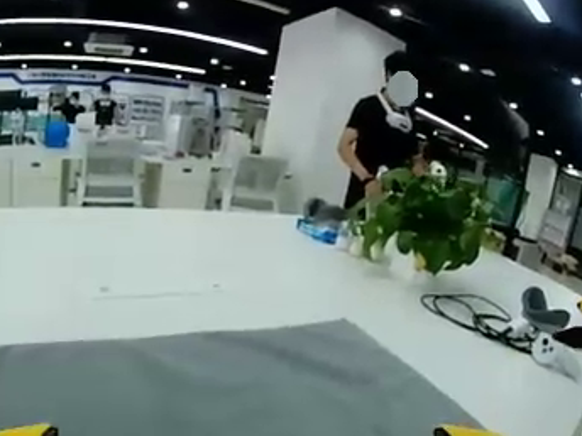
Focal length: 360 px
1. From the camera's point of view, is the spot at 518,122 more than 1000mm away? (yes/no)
yes
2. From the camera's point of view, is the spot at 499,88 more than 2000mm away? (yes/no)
yes
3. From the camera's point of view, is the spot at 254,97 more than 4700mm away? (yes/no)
yes
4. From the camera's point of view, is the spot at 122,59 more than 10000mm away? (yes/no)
no
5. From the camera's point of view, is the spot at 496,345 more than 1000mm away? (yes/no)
no
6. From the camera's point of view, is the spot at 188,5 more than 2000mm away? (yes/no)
yes
